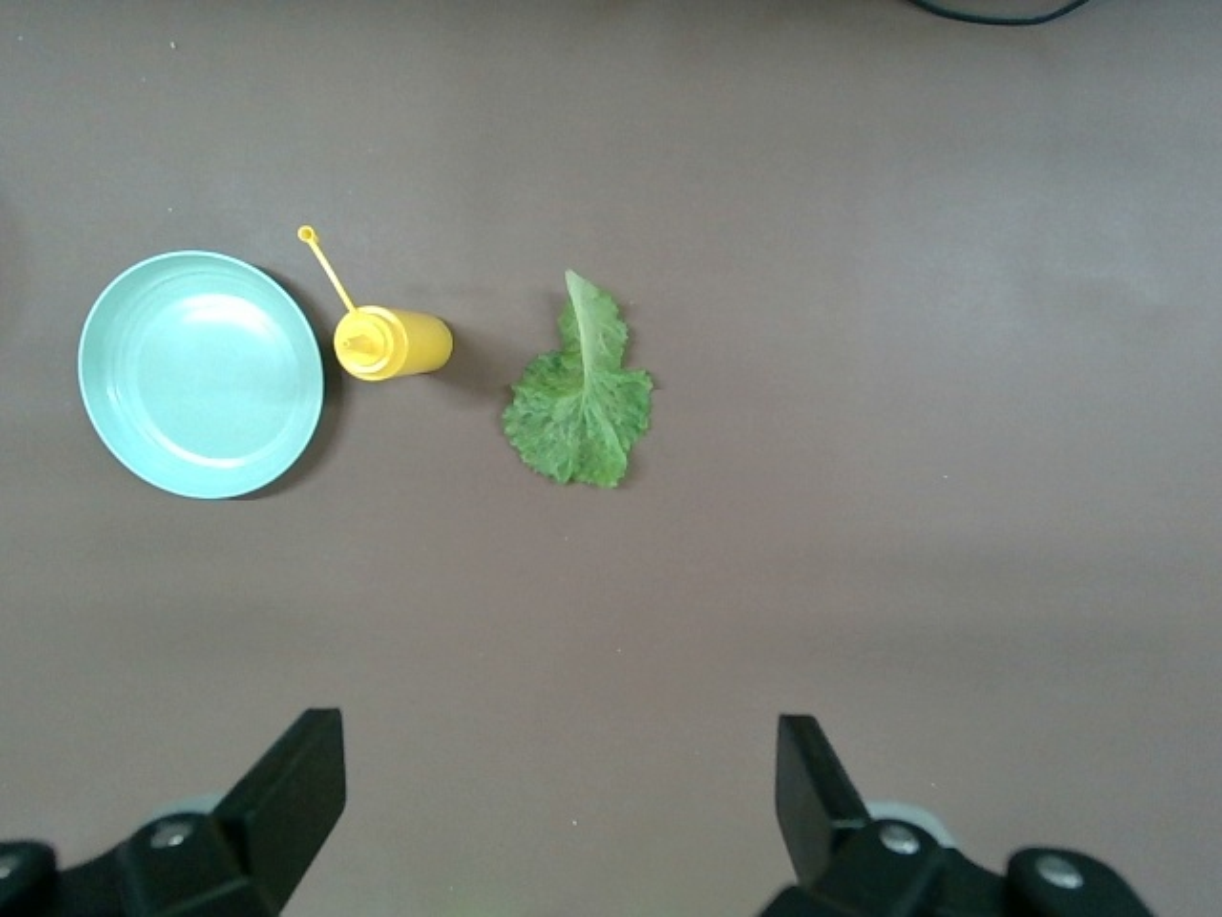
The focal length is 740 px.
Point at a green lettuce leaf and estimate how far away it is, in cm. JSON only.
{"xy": [575, 419], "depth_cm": 60.2}
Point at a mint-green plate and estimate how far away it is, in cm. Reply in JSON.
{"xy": [197, 362], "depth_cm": 60.6}
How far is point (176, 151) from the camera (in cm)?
59.0
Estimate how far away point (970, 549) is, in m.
0.631
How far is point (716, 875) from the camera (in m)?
0.678
